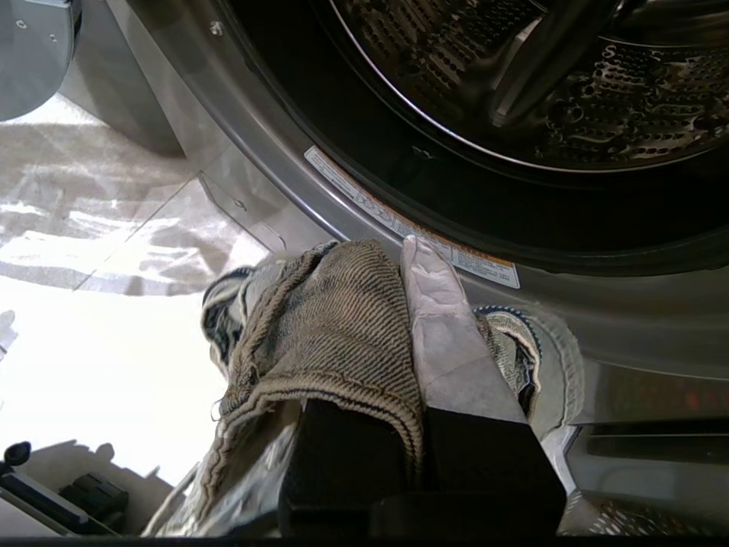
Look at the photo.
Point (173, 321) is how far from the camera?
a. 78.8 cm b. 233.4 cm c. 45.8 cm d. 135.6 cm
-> a
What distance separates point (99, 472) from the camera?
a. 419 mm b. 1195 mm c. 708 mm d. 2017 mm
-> c
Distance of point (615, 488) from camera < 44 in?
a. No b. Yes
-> b
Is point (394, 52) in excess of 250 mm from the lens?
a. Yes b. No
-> a
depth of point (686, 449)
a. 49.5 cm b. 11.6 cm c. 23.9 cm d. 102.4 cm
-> a
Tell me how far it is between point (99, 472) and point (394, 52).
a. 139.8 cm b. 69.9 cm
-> b
